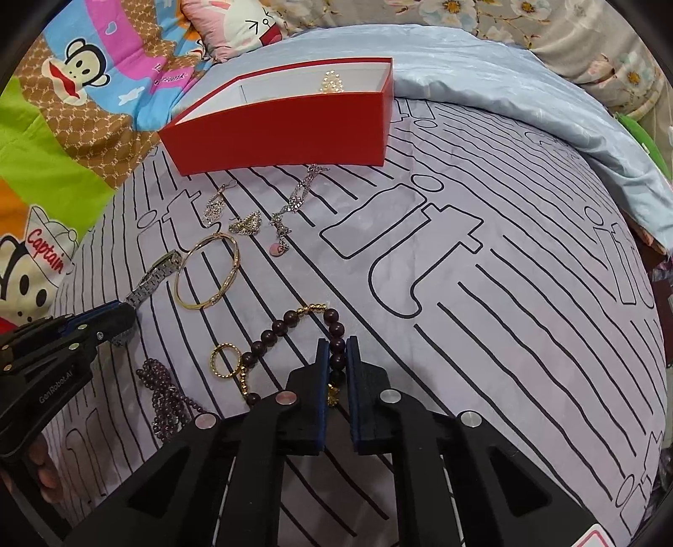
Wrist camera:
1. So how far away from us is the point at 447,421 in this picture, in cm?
6.8
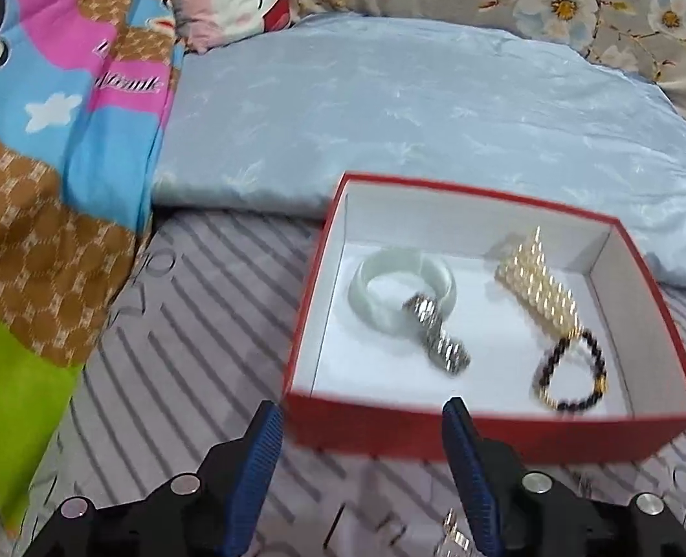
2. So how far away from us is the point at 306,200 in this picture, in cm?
31.7
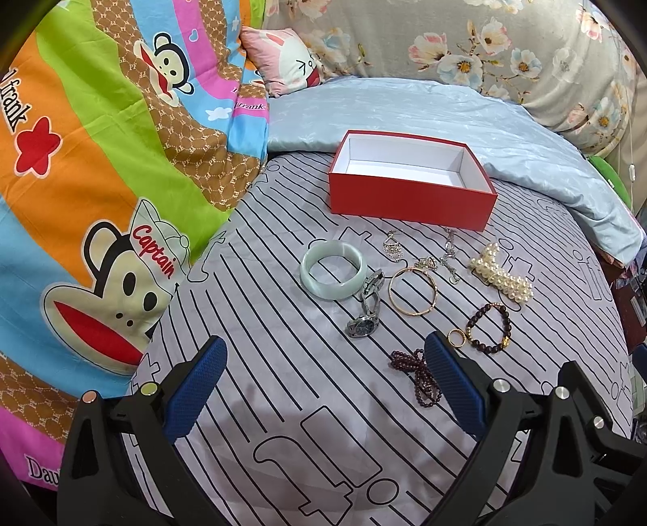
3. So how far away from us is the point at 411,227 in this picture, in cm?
32.0
